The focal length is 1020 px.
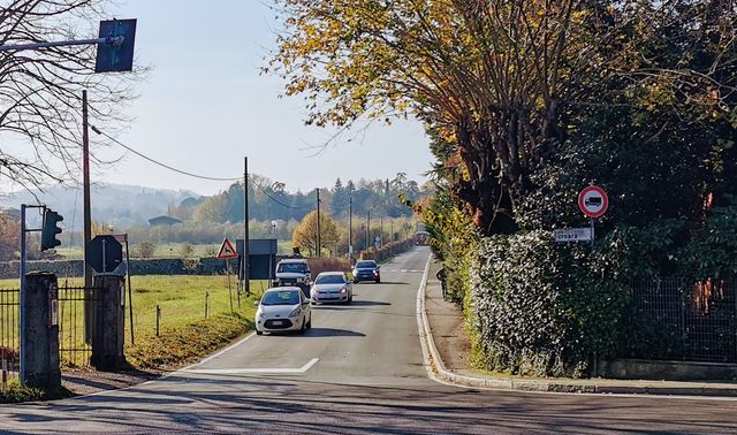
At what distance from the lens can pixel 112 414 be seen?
15227mm

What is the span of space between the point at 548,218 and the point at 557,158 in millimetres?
1531

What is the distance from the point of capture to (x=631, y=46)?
2068cm

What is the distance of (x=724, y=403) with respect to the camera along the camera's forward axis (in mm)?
14139

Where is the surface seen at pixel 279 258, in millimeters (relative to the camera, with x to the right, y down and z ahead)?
(-6114, 2810, 71590)

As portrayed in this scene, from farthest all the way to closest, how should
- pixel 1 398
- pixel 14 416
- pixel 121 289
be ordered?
pixel 121 289 > pixel 1 398 > pixel 14 416

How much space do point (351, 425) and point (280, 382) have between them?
802 centimetres

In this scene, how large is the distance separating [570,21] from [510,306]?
19.4ft

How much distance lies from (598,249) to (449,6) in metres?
6.06

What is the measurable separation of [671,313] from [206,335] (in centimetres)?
1845

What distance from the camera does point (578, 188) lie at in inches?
748

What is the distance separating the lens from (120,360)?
2394 centimetres

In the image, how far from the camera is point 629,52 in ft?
67.6

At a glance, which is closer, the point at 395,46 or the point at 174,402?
the point at 174,402

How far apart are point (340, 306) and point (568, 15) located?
31198mm

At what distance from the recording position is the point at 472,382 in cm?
1942

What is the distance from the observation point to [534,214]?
1974cm

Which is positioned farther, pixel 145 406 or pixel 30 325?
pixel 30 325

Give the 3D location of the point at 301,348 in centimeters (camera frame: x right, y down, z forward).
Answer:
(-188, 371, 2941)

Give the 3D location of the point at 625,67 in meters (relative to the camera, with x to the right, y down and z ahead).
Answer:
(5.36, -3.13, 20.69)

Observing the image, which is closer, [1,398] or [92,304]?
[1,398]

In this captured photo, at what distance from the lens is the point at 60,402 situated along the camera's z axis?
60.7ft

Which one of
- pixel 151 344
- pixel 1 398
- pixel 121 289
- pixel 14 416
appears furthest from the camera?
pixel 151 344
